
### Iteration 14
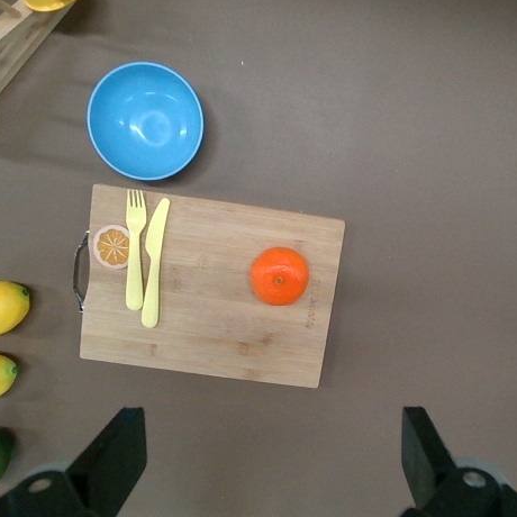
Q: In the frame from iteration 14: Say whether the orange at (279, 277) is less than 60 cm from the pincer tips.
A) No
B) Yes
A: B) Yes

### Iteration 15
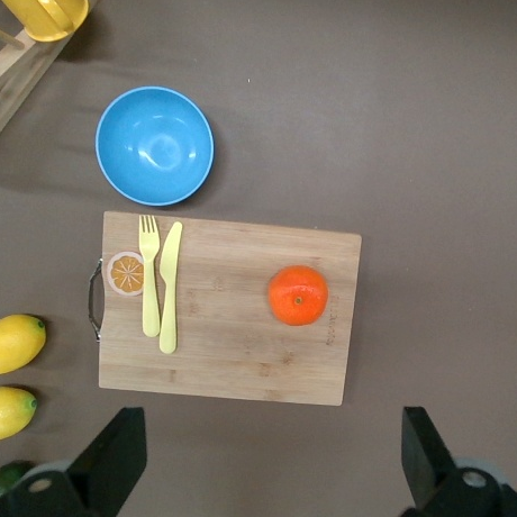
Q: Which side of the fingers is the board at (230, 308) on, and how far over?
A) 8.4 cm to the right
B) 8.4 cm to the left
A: B) 8.4 cm to the left
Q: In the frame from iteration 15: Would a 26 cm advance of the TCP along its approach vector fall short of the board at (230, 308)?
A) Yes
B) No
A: A) Yes
